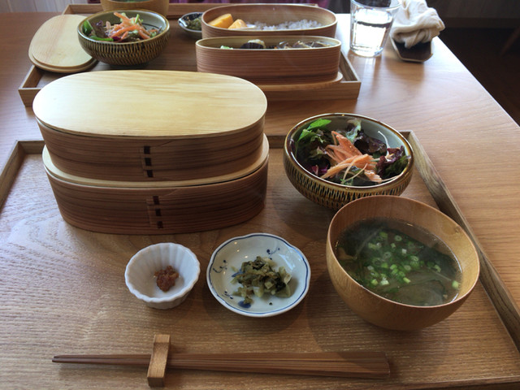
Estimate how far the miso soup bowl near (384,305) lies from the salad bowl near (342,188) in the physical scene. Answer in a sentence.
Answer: The direct distance between the salad bowl near (342,188) and the miso soup bowl near (384,305) works out to 0.126 metres.
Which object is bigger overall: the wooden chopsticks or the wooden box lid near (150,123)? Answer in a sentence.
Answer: Of the wooden chopsticks and the wooden box lid near (150,123), the bigger one in real life is the wooden chopsticks.
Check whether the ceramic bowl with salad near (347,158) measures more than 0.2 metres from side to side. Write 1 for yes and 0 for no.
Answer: 0
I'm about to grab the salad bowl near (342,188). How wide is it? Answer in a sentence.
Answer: The salad bowl near (342,188) has a width of 0.114 metres.
